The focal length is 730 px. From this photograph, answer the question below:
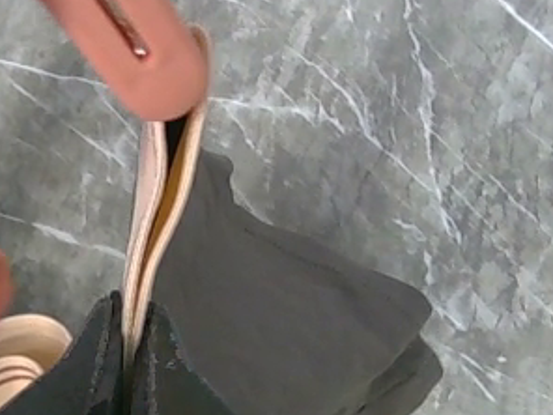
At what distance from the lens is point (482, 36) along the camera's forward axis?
444mm

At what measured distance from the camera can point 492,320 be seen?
1.377 ft

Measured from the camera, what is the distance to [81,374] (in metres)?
0.099

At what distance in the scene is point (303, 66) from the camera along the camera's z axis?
1.477ft

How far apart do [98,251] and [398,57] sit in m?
0.214

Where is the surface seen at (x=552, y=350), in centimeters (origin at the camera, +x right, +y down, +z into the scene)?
(14.6, 7.7, 41.5)

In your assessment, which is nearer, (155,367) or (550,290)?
(155,367)

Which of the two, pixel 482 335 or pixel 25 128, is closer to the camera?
pixel 482 335

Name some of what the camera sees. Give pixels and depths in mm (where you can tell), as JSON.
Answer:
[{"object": "grey fabric", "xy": [292, 320]}, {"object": "pink clip peg", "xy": [135, 40], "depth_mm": 105}, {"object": "tan waistband", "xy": [155, 199]}]

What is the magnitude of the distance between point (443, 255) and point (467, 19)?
13.8 centimetres

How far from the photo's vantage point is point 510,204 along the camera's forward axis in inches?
16.86

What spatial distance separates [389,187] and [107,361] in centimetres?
34.2

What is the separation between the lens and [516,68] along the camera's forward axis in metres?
0.439

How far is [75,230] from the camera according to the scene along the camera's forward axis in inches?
17.59

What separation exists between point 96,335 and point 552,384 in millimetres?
350

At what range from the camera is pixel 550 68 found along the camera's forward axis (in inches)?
17.24

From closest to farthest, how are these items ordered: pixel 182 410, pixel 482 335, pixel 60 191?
1. pixel 182 410
2. pixel 482 335
3. pixel 60 191

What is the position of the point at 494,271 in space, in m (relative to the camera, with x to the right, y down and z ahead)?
(0.118, 0.036, 0.423)
